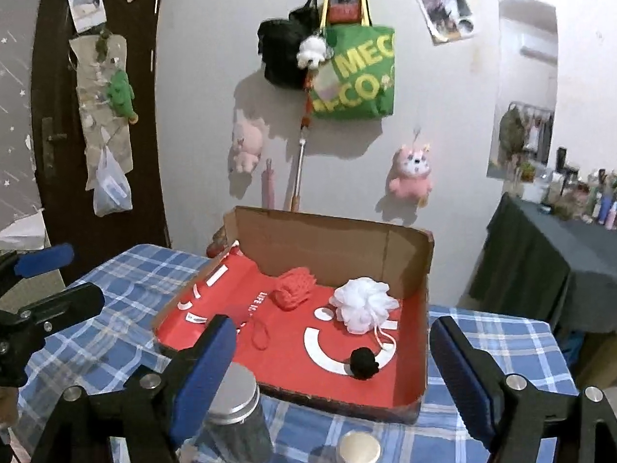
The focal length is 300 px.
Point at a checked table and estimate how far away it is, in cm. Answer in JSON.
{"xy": [449, 449], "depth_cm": 26.3}
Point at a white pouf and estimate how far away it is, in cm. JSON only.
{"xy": [364, 302], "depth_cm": 44.6}
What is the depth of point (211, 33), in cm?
117.5
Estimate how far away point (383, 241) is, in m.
0.494
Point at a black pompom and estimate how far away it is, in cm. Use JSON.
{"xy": [364, 363], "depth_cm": 35.7}
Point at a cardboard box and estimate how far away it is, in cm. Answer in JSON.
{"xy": [334, 241], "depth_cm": 51.7}
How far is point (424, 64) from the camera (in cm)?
104.8
